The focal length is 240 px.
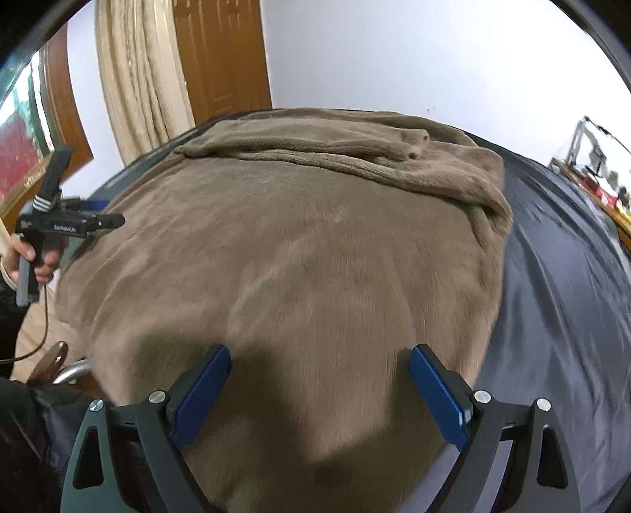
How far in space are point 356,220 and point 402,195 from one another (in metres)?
0.063

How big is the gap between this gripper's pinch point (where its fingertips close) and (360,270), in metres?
0.053

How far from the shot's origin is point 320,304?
136 mm

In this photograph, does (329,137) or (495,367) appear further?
(329,137)

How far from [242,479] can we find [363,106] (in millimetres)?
1814

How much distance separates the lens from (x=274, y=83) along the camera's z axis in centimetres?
143.1

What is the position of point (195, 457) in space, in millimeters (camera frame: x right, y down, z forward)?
(-59, 86, 82)

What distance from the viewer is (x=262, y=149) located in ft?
0.939

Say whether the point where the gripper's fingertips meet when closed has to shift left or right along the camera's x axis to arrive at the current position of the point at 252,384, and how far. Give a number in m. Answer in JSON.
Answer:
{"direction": "left", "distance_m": 0.034}

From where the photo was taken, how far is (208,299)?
13.9 cm

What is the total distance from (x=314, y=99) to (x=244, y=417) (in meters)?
1.912

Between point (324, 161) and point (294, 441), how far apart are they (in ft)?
0.831

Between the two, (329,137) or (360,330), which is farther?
(329,137)

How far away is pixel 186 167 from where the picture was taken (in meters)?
0.309

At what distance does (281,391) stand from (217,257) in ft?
0.348

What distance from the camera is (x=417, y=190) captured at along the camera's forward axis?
0.209m

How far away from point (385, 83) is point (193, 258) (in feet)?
5.447

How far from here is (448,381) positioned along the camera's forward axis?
2.95 inches

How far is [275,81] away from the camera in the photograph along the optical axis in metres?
1.413

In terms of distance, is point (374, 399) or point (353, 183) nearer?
point (374, 399)

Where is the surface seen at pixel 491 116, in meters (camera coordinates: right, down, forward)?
(1.065, -0.993, 0.974)

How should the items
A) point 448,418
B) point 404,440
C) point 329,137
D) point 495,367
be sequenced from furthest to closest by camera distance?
point 329,137 → point 495,367 → point 404,440 → point 448,418

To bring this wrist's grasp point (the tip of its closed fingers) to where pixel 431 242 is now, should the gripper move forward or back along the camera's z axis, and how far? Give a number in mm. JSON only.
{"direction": "forward", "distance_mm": 38}

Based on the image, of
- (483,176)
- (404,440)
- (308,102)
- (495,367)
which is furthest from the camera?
(308,102)

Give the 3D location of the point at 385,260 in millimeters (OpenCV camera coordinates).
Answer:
(44, -11, 157)

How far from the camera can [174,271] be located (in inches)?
6.25

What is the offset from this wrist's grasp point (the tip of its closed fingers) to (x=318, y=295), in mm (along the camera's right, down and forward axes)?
(-2, -26, 11)
